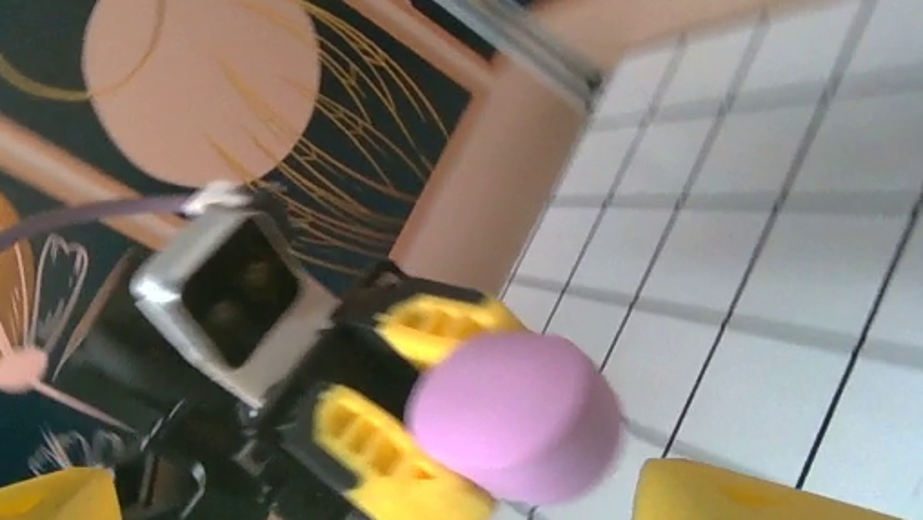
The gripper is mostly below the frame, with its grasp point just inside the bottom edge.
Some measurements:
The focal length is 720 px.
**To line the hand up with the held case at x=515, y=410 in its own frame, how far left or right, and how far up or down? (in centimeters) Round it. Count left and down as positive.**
(-4, 4)

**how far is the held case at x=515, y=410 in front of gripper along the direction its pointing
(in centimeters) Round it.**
7

